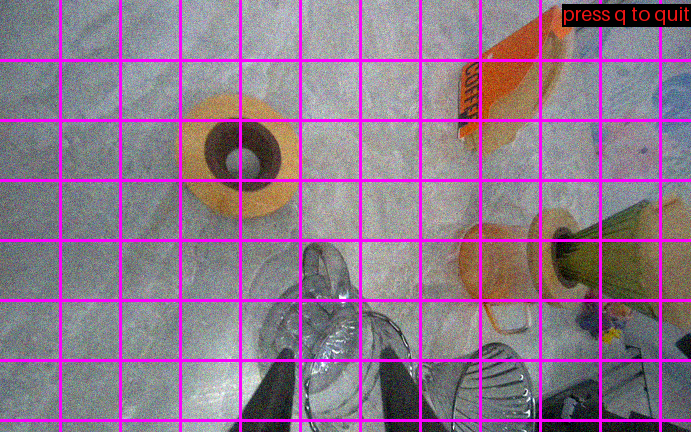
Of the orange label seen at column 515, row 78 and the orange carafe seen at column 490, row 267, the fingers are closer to the orange carafe.
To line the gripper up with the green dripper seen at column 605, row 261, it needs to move 22.9 centimetres to the right.
